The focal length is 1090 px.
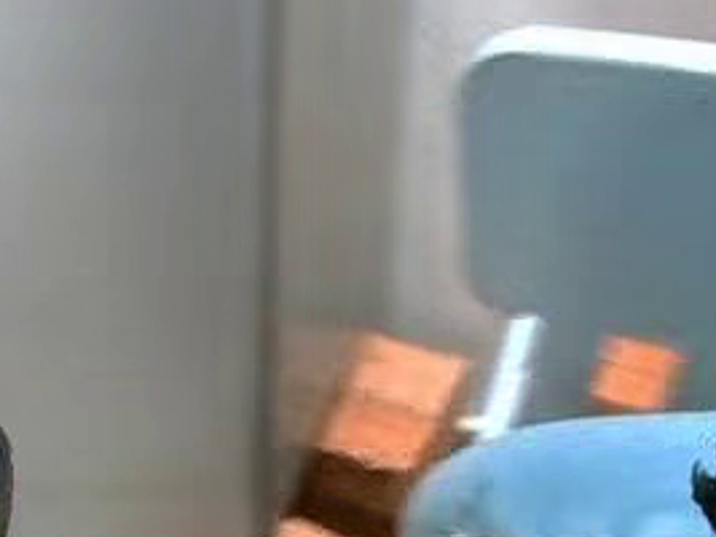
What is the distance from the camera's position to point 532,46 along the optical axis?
59.4 cm

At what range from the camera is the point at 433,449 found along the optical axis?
39.08 inches

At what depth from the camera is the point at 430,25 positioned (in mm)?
979

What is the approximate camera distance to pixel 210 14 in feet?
1.895

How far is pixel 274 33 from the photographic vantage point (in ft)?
1.956

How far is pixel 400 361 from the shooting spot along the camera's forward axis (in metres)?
1.068

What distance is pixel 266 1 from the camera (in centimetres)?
57.5

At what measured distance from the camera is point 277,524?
2.726ft

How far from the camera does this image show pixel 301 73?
654 millimetres

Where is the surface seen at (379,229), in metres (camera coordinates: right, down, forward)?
(0.017, -0.034, 0.999)

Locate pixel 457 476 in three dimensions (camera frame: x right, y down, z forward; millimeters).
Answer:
(31, 66, 344)
